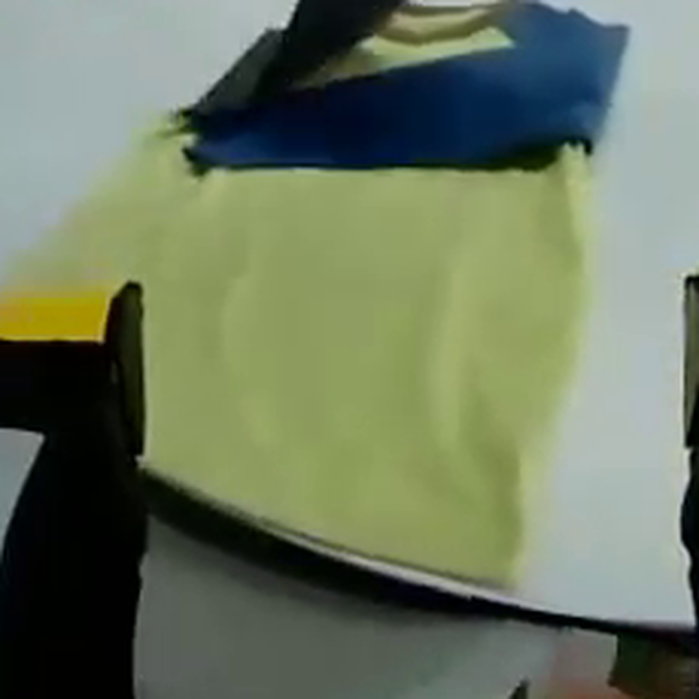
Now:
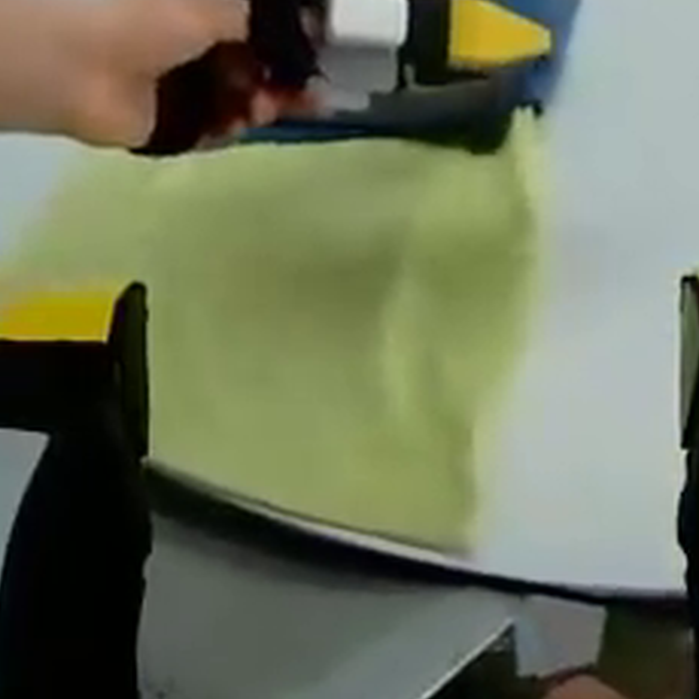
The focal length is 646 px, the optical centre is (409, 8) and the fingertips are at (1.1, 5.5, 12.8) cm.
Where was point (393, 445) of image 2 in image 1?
[438, 477]
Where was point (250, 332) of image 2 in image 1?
[286, 355]
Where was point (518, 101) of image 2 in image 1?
[566, 137]
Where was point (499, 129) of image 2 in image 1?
[545, 162]
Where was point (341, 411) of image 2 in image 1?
[383, 441]
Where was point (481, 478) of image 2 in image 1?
[528, 513]
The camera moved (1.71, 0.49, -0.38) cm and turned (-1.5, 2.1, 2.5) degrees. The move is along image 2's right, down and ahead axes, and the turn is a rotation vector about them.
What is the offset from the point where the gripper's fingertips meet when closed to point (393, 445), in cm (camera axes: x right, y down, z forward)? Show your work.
Same point in image 1: (438, 477)
Lens distortion: too large to triangulate
Depth ≈ 21.5 cm
Right of the camera ≈ -0.6 cm
Down from the camera ≈ 17.5 cm
Offset = (right, down, depth) - fingertips = (-0.6, 17.5, 21.5) - (1.1, 5.5, 12.8) = (-1.7, 12.0, 8.7) cm
If I closed now, would that point be between the fingertips? no
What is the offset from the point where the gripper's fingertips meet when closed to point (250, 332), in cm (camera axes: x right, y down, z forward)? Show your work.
Same point in image 1: (286, 355)
Lens distortion: too large to triangulate
Depth ≈ 28.5 cm
Right of the camera ≈ -7.9 cm
Down from the camera ≈ 16.1 cm
Offset = (right, down, depth) - fingertips = (-7.9, 16.1, 28.5) - (1.1, 5.5, 12.8) = (-9.0, 10.6, 15.7) cm
If I closed now, would that point be between the fingertips? no
